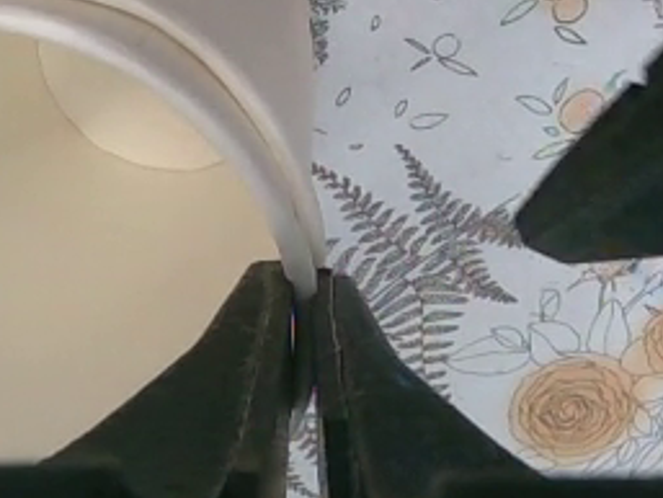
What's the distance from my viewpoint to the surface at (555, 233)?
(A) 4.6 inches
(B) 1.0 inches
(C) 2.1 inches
A
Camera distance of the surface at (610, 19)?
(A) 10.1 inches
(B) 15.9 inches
A
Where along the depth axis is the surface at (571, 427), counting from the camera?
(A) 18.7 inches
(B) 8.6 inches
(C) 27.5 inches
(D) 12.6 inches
D
